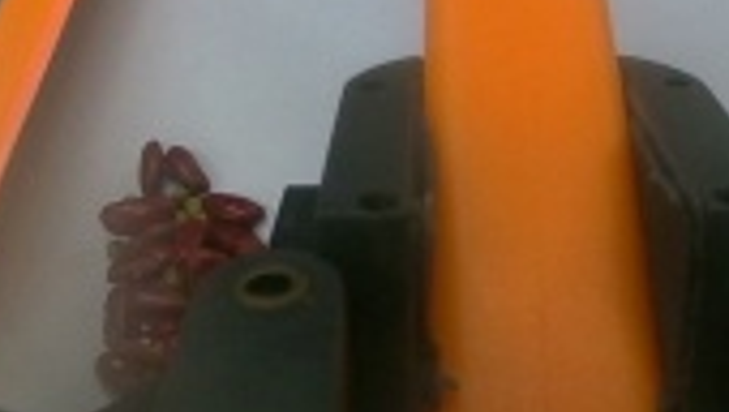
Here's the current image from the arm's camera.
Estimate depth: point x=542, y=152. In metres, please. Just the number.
0.090
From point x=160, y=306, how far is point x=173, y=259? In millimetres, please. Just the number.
12
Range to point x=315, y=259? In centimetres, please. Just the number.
7.6
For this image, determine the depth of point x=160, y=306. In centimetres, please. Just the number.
21.5
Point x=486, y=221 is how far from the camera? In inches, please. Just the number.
3.5
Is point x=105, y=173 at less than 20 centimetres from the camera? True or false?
false
